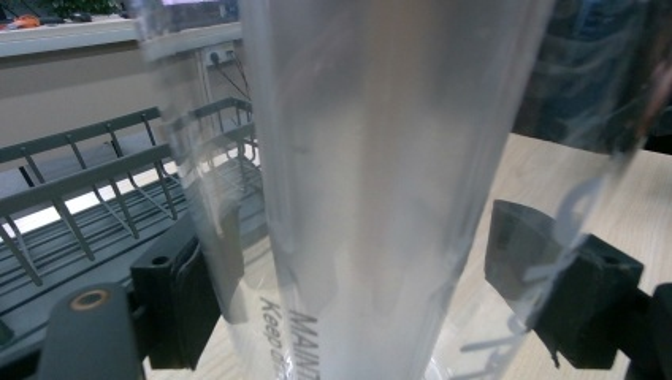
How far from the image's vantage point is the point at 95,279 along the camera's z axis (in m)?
0.238

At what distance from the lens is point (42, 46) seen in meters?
1.180

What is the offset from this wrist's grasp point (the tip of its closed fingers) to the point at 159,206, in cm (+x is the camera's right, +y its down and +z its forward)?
(-16.1, 0.7, 18.0)

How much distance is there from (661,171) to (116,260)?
1.745ft

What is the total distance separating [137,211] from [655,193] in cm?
48.5

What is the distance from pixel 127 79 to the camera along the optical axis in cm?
143.0

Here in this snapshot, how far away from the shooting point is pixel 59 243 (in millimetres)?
256

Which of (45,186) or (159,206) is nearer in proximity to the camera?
(45,186)

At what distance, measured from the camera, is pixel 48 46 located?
119.1cm

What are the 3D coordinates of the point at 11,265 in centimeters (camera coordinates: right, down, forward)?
(-22.7, 5.3, 24.0)

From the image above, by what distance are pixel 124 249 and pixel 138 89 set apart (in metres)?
1.484

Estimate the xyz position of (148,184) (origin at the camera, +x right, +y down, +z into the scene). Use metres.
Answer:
(-0.179, -0.006, 0.326)

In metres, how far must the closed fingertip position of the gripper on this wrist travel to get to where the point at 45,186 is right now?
0.172

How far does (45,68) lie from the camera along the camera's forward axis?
122.3 cm

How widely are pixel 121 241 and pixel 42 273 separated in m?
0.050

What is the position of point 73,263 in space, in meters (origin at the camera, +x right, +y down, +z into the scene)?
(-0.188, 0.052, 0.244)

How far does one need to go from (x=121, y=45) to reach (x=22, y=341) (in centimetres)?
150.1

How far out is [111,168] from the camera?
198mm

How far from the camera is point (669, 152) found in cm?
40.8

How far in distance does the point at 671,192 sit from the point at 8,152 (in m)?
0.557

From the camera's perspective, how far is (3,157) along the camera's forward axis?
0.742 feet
